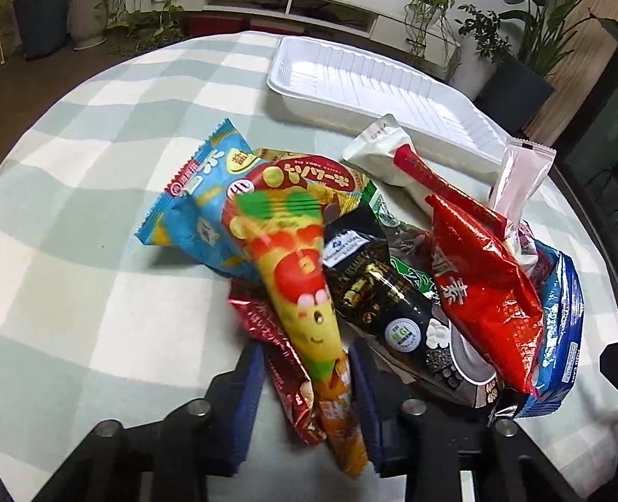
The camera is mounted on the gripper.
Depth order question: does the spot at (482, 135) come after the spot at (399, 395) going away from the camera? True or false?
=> True
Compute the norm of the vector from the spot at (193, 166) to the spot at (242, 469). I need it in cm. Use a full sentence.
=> From the spot at (193, 166) to the spot at (242, 469) it is 12.6 centimetres.
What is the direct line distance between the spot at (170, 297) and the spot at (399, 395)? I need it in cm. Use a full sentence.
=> distance from the spot at (170, 297) to the spot at (399, 395) is roughly 10.6 centimetres
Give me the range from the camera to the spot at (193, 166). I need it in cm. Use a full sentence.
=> As far as I can tell, the spot at (193, 166) is 12.5 centimetres from the camera.
